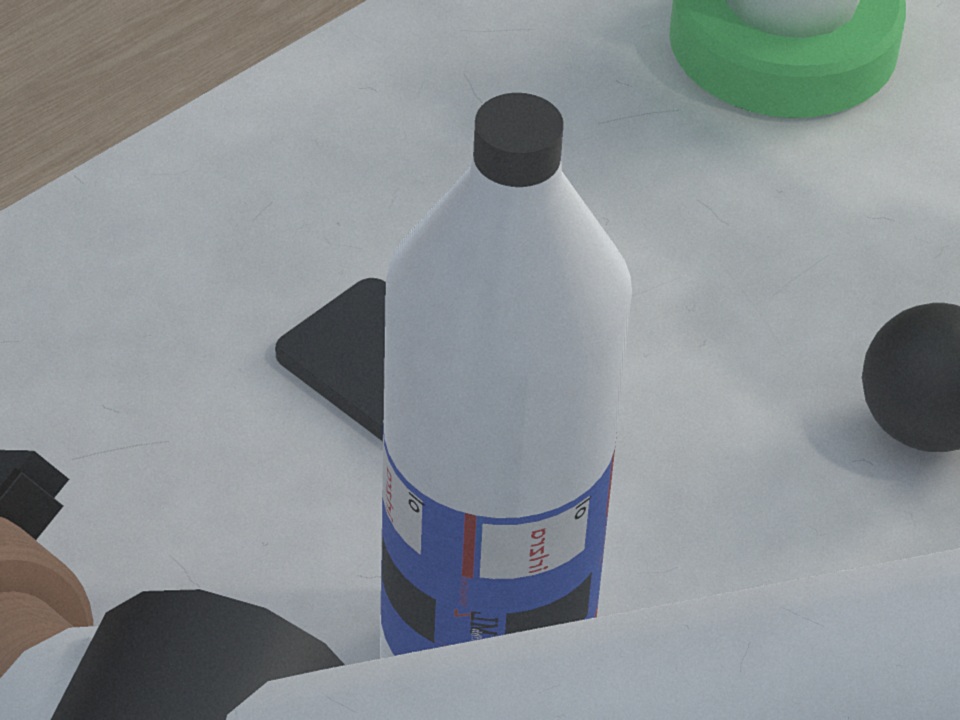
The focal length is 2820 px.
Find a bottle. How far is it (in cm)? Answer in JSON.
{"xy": [500, 396], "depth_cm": 98.5}
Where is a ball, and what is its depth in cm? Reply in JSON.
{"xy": [917, 377], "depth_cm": 122.4}
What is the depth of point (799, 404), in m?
1.285
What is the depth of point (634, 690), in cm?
80.1
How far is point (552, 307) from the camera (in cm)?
97.1
